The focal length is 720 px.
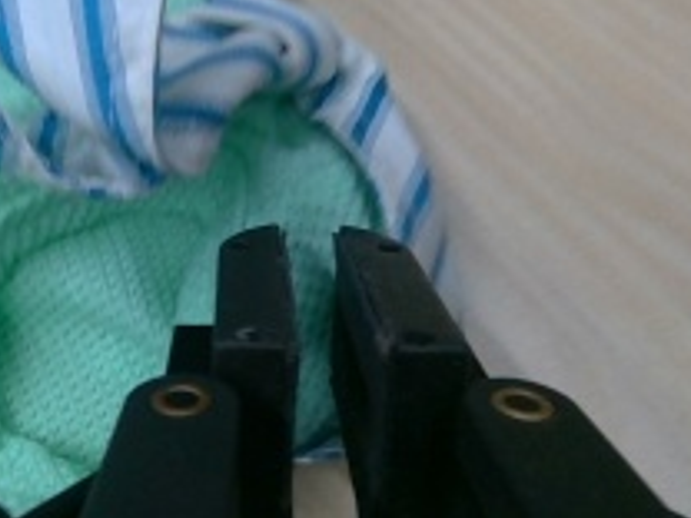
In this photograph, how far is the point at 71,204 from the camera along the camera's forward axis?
0.115m

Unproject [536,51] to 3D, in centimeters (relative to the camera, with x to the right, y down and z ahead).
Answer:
(4.2, -4.7, 16.7)

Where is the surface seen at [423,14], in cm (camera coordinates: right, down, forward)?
(1.8, -5.7, 17.1)

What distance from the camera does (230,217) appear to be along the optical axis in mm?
127

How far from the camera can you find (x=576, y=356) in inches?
5.51

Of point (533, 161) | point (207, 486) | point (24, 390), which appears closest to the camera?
point (207, 486)

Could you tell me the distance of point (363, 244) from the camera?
0.096 m

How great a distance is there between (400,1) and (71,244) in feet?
0.324

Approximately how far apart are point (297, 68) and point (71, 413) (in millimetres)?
64

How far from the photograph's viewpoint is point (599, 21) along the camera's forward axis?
0.172 m

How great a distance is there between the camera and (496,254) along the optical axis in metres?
0.147

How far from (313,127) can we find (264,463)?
0.230 feet

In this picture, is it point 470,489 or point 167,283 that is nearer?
point 470,489

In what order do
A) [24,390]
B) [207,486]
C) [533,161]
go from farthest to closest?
[533,161] > [24,390] > [207,486]

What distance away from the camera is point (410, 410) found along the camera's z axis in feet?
0.240

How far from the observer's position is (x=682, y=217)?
0.500 ft

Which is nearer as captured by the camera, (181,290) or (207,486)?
(207,486)

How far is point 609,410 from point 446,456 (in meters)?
0.073

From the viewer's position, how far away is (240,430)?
72 millimetres

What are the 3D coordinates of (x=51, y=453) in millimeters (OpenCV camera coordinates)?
(-44, 29, 104)

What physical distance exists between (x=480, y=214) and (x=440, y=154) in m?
0.016

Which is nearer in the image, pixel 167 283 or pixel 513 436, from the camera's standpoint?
pixel 513 436
